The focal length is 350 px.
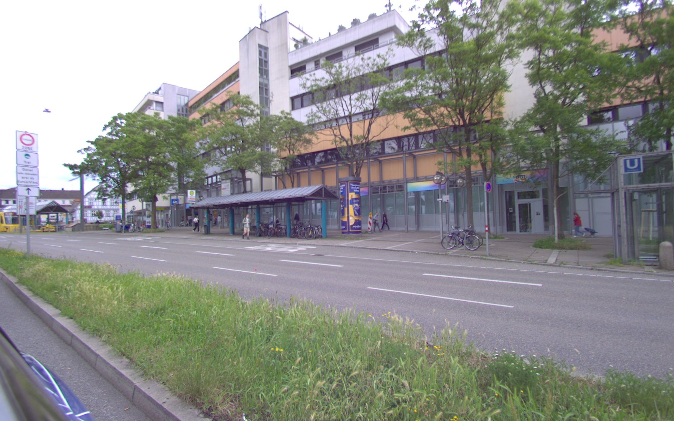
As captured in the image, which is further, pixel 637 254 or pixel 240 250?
pixel 240 250

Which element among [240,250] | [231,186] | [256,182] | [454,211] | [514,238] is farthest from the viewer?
[231,186]

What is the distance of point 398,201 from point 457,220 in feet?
18.0

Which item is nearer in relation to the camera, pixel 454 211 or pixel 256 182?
pixel 454 211

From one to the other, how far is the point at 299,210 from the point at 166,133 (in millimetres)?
18624

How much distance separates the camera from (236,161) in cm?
3346

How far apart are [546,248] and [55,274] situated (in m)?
18.1

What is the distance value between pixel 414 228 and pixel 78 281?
27.1 meters

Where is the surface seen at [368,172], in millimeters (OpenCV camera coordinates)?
(3449, -3379, 33402)

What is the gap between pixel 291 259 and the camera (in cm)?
1420

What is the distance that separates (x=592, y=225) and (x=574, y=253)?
11474mm

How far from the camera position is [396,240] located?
22430mm

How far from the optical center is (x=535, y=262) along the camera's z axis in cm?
1236

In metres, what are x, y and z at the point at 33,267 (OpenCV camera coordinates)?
(-7.42, 1.40, 8.72)

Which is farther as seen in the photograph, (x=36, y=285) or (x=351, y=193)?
(x=351, y=193)

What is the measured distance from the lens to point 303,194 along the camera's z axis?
23.7 m

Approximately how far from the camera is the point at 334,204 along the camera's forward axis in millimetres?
35804

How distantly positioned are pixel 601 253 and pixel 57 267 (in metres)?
18.2

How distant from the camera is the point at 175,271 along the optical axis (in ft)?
34.0

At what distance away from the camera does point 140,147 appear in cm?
3315

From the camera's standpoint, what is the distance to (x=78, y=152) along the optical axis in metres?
37.3

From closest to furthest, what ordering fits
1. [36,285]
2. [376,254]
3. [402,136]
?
[36,285] → [376,254] → [402,136]

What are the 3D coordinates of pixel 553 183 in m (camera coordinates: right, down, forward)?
(12.93, -1.47, 20.39)
